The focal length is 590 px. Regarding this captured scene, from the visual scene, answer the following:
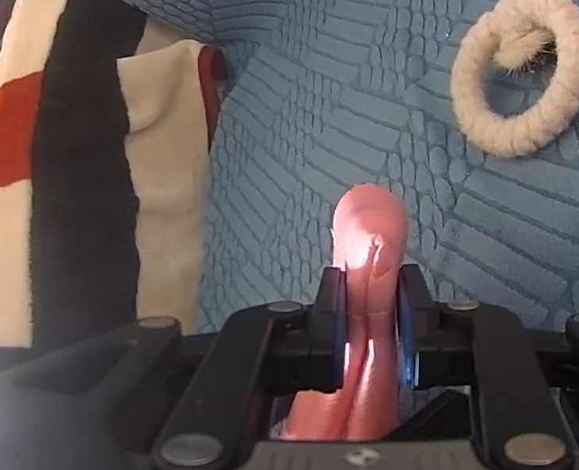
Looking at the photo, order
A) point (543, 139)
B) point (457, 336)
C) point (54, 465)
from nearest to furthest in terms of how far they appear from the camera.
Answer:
point (54, 465), point (457, 336), point (543, 139)

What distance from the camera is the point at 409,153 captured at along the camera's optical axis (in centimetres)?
27.1

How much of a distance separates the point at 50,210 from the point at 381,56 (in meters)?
0.251

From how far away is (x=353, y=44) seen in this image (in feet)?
1.060

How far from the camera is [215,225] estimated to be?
16.45 inches

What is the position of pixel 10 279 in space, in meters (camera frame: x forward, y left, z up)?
(0.380, 0.195, -0.036)

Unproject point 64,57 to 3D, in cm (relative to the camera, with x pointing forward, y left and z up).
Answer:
(42.0, 17.7, 13.0)

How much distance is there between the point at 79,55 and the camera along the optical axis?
0.424m

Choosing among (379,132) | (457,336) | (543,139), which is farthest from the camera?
(379,132)

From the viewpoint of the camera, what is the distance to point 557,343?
0.086m

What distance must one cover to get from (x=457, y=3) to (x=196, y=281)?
0.268m

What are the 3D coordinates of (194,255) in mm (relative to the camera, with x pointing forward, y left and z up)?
(432, 70, -16)

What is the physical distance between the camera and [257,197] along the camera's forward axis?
14.83 inches

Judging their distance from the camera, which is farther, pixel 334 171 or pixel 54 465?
pixel 334 171

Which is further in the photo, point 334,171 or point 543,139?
point 334,171

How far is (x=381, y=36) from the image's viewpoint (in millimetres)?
305

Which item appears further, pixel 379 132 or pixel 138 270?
pixel 138 270

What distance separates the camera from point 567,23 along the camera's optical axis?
0.184m

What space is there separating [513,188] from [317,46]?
0.606ft

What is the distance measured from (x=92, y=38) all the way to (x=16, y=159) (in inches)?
4.42

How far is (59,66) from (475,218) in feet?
1.107

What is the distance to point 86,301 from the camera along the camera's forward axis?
0.398m

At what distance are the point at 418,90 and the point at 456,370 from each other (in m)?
0.205
